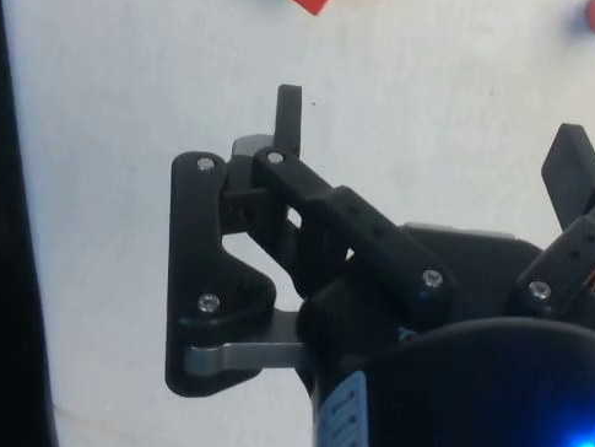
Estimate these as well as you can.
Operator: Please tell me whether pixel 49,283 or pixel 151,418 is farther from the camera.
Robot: Pixel 151,418.
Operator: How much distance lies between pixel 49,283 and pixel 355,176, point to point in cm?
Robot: 24 cm.
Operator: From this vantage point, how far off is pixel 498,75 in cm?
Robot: 46 cm.
